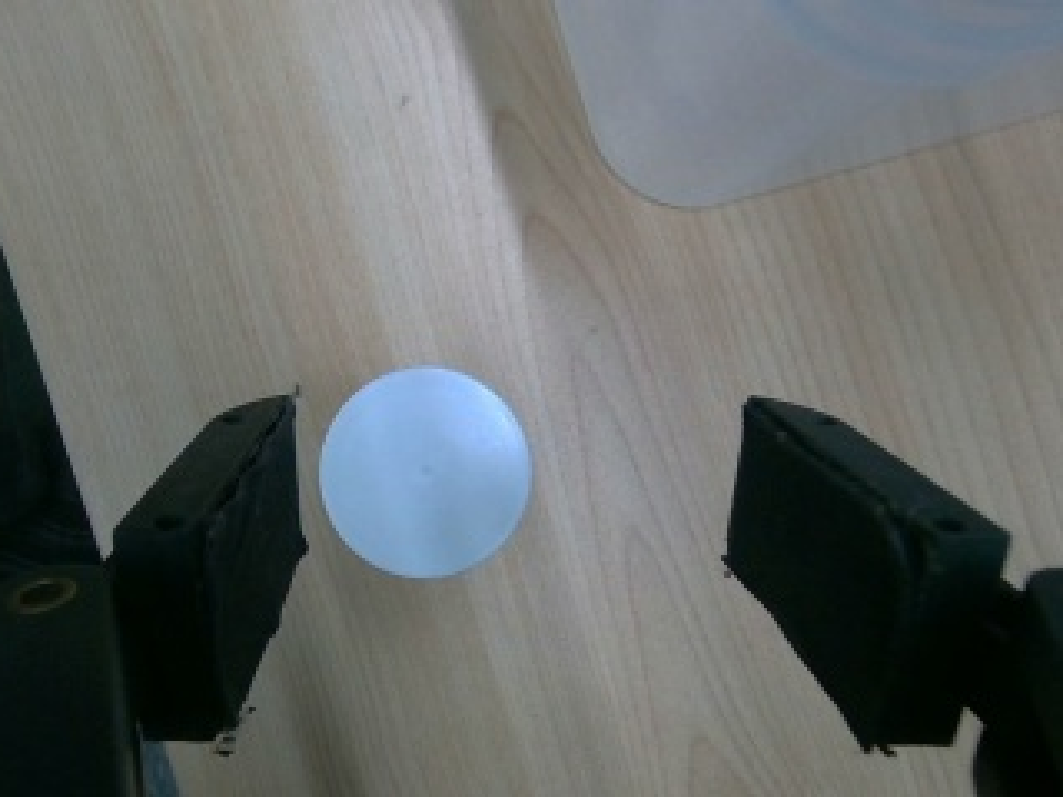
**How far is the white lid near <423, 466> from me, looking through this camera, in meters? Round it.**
Approximately 0.14m

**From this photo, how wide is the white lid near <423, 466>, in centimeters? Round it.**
Approximately 4cm

